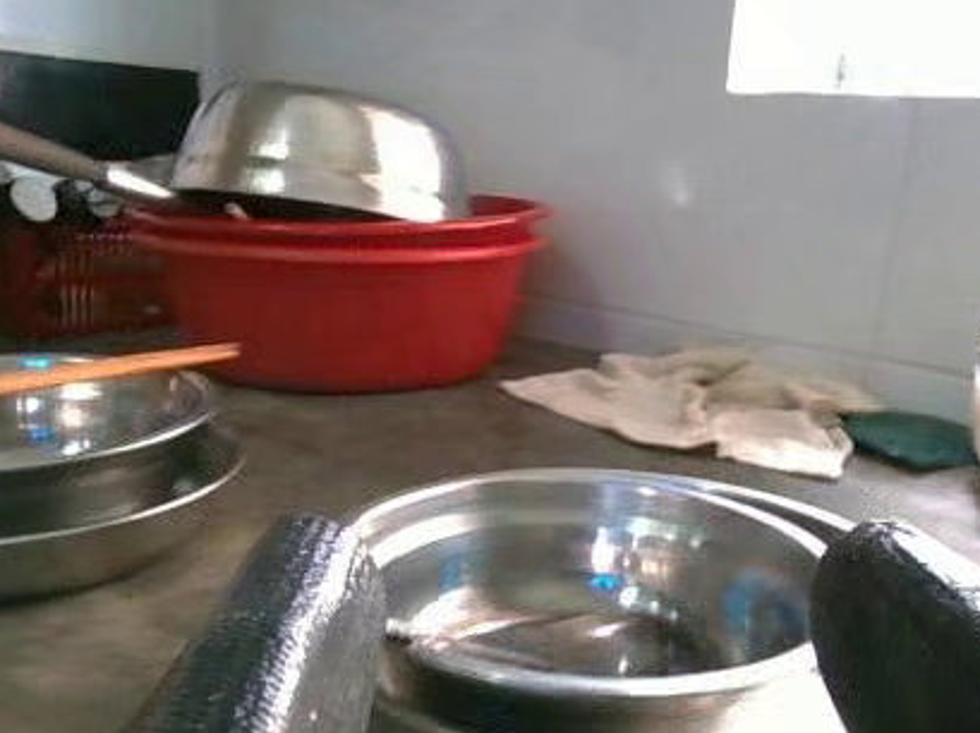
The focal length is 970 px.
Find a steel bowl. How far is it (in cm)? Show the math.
Pixel: (271, 140)
Opposite edges: (188, 132), (461, 165)
Size in the image = sqrt((461 - 188)^2 + (165 - 132)^2) = 275 px
True size ≈ 17.7 cm
Depth = focal length * true size / size in the image = 970 * 17.7 / 275 = 62.4 cm
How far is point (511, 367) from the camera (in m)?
0.704
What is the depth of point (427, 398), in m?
0.619
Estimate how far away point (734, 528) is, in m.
0.304
